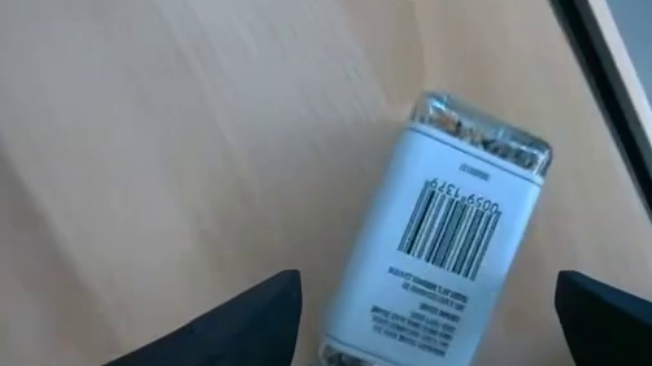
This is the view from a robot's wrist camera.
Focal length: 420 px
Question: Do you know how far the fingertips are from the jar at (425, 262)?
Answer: Close to 0.7 centimeters.

